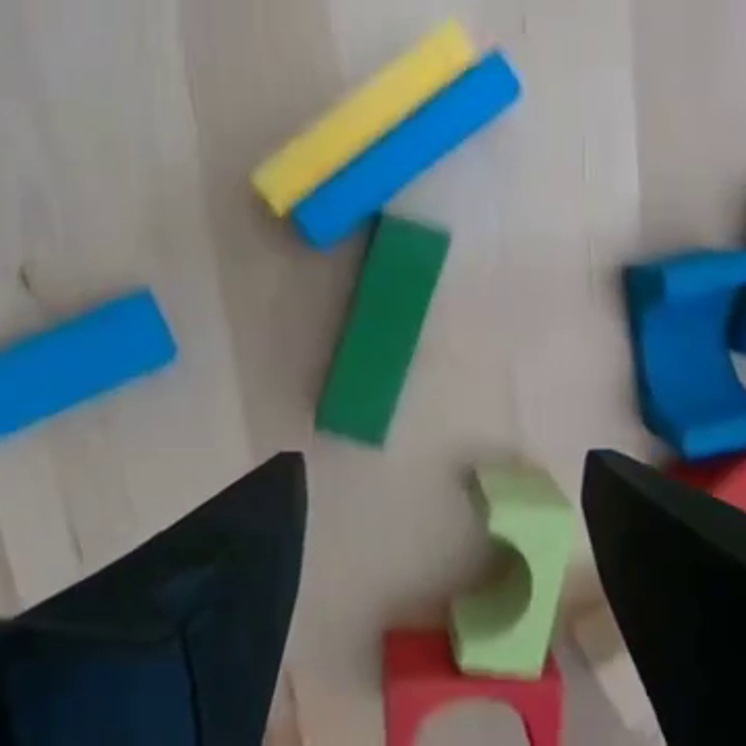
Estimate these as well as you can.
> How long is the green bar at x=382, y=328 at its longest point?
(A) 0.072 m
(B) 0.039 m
A
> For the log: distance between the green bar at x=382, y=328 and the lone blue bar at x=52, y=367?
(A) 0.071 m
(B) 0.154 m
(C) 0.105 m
C
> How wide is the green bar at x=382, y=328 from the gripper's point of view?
0.024 m
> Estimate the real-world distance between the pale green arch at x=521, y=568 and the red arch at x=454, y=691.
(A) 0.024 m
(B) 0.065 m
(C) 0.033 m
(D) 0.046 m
D
